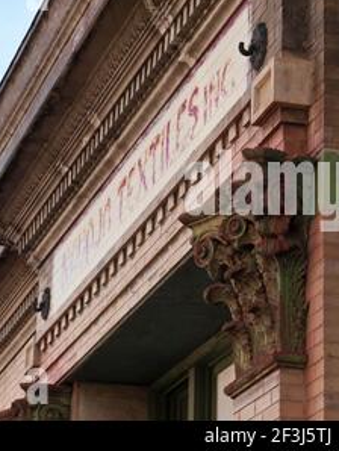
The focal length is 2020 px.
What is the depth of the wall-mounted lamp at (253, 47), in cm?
1538.3
